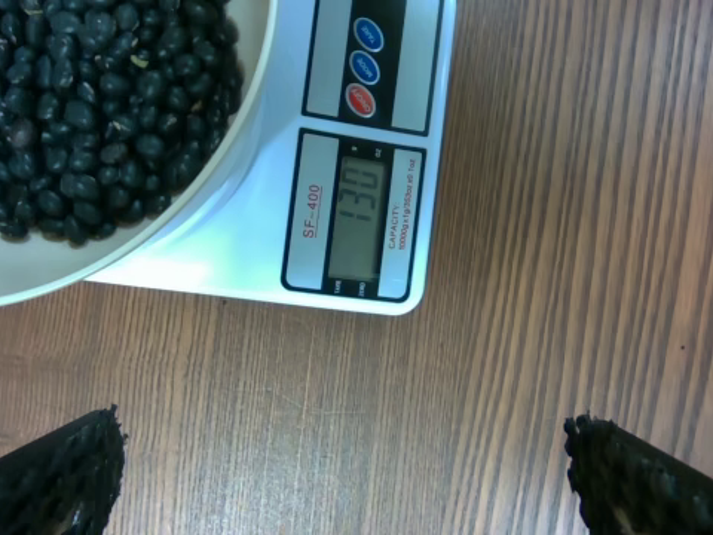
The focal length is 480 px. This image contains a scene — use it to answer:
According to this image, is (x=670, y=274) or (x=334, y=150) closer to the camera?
(x=334, y=150)

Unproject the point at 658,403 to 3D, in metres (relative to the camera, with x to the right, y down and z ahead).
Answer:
(0.145, 0.065, 0.228)

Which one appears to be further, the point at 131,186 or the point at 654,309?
the point at 654,309

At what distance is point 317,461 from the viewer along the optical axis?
0.220 metres

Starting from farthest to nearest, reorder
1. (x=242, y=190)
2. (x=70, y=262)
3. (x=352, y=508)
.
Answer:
(x=352, y=508)
(x=242, y=190)
(x=70, y=262)

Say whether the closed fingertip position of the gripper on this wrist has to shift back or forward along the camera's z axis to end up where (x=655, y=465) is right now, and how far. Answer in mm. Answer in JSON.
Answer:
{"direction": "back", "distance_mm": 20}

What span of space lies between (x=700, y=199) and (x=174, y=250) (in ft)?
0.795

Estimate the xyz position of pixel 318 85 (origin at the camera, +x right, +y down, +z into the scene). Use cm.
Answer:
(-1.6, -7.6, 20.0)

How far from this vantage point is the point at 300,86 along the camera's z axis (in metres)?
0.199

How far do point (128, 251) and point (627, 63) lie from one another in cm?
23.3

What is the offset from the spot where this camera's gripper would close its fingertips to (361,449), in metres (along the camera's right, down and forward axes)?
(0.003, 0.049, 0.126)

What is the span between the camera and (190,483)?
0.218 metres

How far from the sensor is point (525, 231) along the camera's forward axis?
0.224 metres

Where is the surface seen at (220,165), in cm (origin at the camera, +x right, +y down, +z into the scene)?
(-3.4, -2.6, 12.2)

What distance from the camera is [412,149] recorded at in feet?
0.680

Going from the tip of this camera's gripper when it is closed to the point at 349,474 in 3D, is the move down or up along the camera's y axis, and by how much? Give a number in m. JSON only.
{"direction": "down", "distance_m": 0.061}

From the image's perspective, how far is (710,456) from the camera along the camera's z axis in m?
0.229

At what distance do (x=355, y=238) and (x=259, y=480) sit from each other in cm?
11.9

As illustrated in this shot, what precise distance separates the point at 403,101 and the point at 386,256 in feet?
0.218

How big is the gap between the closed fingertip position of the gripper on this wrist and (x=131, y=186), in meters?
0.125

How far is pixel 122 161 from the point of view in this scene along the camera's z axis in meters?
0.169

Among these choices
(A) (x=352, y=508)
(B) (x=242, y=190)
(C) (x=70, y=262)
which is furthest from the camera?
(A) (x=352, y=508)

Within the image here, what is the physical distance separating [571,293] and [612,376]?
45mm

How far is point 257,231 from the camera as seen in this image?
198 mm

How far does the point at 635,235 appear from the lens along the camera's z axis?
227 millimetres

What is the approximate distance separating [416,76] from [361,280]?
3.57 inches

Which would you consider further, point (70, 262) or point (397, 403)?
point (397, 403)
